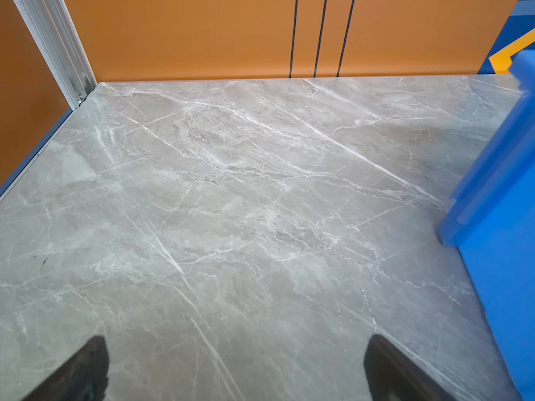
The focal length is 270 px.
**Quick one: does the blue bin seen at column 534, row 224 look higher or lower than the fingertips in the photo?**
higher

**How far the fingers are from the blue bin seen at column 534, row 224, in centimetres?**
15.6

